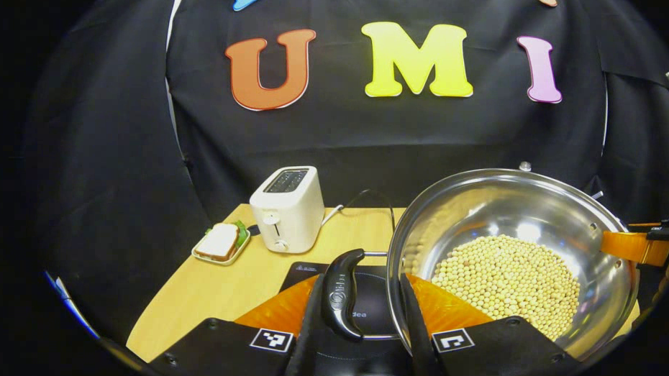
Which is at less depth: the sandwich at (221, 242) or the point at (462, 254)? the point at (462, 254)
Which has the larger depth value, the steel pot at (515, 217) or the white toaster at (286, 208)? the white toaster
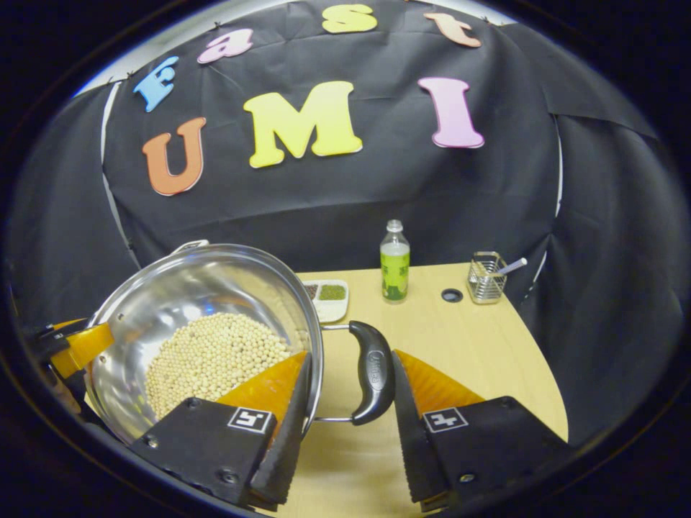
Which is at less depth: the green-labelled bottle at (394, 262) or the pot at (201, 288)? the pot
Which has the larger depth value, the point at (362, 426) or the point at (515, 178)? the point at (515, 178)
